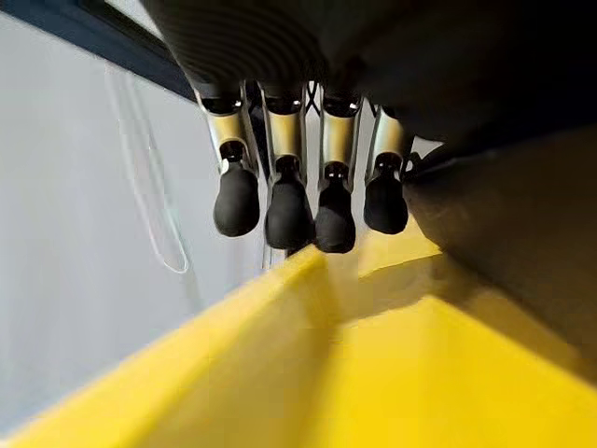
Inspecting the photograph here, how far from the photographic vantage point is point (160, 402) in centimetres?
10.3

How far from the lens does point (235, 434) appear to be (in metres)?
0.090

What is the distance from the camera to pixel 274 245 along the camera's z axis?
0.357ft

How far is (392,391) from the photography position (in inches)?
3.81

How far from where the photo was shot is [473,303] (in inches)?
4.99

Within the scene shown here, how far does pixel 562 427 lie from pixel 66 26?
0.928 ft

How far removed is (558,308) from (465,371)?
35mm

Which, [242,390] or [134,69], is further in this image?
[134,69]

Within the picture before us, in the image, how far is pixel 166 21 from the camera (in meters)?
0.062

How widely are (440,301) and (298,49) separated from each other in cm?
11.6

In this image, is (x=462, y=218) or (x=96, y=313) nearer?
(x=462, y=218)

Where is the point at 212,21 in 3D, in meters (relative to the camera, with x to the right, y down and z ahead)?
(-0.019, -0.046, 0.061)

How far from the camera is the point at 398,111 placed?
0.082m

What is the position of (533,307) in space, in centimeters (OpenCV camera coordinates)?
(8.2, 2.4, 10.6)

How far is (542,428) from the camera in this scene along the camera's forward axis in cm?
7.9

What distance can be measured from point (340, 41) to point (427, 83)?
2.2cm

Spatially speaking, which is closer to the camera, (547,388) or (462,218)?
(547,388)

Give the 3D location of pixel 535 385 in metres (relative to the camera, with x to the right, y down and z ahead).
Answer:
(0.070, 0.044, 0.088)

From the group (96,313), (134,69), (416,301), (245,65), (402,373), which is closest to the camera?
(245,65)

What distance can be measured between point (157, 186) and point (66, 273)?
1.036 ft

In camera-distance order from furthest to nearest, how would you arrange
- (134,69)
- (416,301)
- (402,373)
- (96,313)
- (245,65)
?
(96,313), (134,69), (416,301), (402,373), (245,65)

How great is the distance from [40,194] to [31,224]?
76 mm

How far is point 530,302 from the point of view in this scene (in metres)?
0.106
